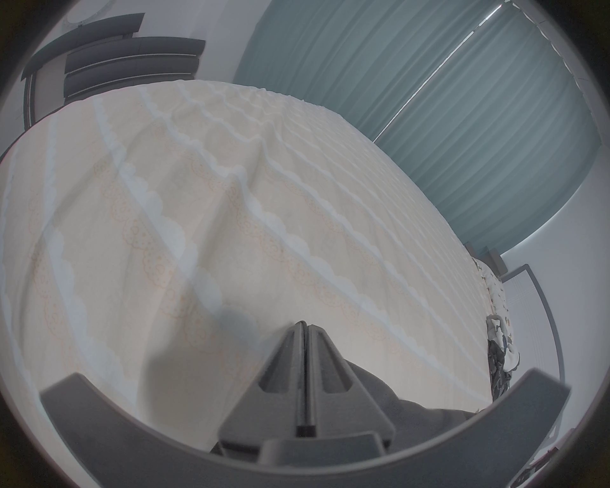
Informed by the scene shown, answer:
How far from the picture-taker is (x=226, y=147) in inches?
6.72

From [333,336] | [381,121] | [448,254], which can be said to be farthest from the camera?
[381,121]

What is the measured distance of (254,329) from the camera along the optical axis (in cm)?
9.2

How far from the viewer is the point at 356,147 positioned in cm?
51.3

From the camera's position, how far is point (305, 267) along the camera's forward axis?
137mm

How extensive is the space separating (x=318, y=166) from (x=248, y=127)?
5.20 inches

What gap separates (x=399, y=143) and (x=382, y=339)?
4.790 feet

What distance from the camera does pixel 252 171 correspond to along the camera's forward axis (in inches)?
5.99

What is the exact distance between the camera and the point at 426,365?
14.6 cm

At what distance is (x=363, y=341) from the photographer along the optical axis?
0.413 feet

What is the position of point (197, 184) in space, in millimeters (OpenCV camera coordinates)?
(-92, -51, 122)

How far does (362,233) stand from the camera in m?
0.210

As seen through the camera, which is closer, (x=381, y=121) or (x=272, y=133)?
(x=272, y=133)

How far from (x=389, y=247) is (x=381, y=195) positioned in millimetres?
162

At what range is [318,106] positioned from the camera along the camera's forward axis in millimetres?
736

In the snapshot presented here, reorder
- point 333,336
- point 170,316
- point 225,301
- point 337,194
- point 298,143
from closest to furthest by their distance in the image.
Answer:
point 170,316 < point 225,301 < point 333,336 < point 337,194 < point 298,143

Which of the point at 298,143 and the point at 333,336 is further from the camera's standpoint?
the point at 298,143

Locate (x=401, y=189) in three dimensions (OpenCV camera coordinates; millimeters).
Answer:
(344, -195, 517)

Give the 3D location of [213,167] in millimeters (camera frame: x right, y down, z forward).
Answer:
(-91, -77, 143)

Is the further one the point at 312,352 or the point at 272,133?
the point at 272,133

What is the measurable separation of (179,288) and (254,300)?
0.152 ft

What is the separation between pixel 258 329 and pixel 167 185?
131mm
